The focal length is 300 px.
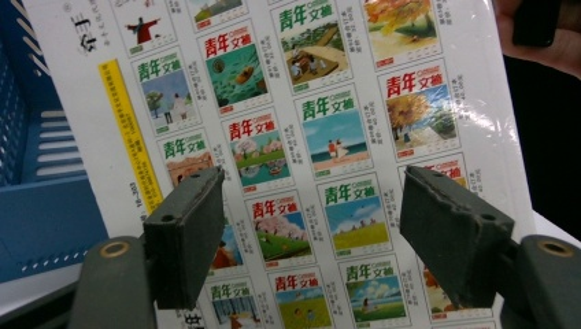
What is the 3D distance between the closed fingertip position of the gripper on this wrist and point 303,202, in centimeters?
3.9

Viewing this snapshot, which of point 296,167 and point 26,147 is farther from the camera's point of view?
point 26,147

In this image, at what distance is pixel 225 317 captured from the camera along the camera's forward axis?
0.168m

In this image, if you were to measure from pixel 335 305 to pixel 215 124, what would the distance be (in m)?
0.113

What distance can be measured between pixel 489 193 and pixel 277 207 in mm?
100

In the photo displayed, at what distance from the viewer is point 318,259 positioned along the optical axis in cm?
15.4

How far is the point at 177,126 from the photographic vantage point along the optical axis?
155mm

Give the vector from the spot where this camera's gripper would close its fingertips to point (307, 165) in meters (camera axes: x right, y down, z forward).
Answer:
(-0.001, -0.007, 0.034)

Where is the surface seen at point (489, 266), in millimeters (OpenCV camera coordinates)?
(45, 23, 67)

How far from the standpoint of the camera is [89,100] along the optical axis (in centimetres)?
16.0

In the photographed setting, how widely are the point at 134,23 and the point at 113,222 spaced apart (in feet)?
0.358

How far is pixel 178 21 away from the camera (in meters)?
0.145

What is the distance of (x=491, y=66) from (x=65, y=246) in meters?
0.298

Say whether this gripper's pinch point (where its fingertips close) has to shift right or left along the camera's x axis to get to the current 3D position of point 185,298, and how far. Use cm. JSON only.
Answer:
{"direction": "left", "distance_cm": 3.4}

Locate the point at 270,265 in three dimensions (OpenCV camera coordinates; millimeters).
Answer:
(-10, 54, 159)

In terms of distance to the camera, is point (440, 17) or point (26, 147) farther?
point (26, 147)

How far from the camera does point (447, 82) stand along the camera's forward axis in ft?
0.431

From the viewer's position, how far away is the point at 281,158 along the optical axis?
0.149 meters

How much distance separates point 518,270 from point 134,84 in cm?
17.1

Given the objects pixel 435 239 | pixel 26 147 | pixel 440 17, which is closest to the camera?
pixel 435 239

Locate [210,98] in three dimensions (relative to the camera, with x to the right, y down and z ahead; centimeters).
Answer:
(-4.0, -3.4, 15.0)

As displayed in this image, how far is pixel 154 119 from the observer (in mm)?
156

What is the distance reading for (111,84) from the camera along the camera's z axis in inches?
6.17

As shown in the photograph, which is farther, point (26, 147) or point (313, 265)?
point (26, 147)

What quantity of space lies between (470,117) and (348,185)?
0.204 feet

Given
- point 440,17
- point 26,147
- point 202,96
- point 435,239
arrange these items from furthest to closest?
point 26,147 > point 202,96 > point 440,17 > point 435,239

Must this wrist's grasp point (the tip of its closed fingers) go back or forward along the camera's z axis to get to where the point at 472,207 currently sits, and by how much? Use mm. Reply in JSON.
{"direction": "back", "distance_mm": 43}
